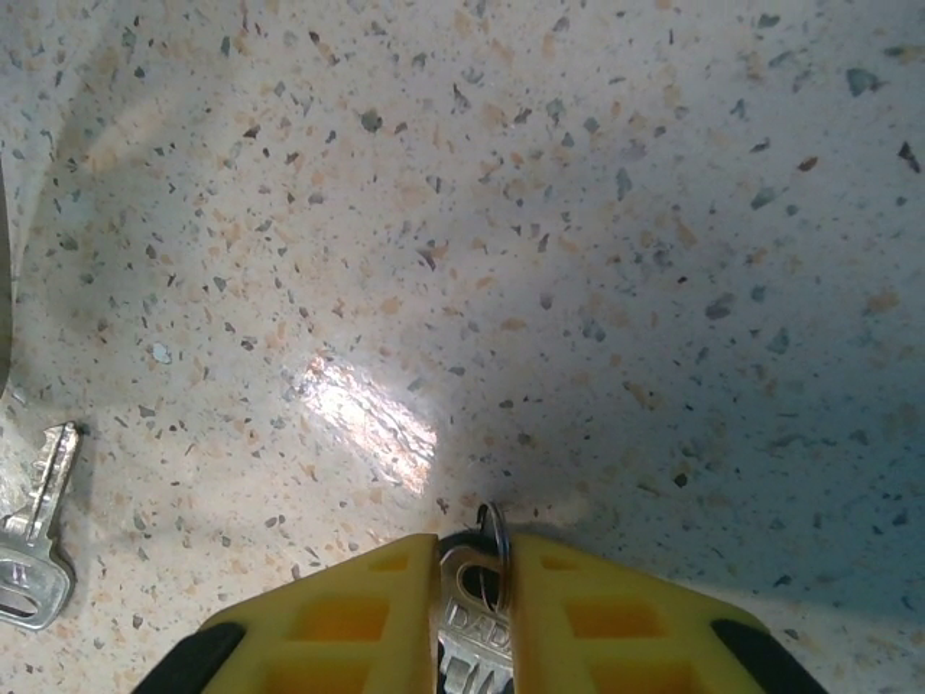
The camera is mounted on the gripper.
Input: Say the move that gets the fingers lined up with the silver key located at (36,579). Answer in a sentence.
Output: Adjust 4.0 inches to the left and 1.3 inches down.
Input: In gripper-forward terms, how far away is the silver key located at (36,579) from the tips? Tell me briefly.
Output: Roughly 1.0 inches.
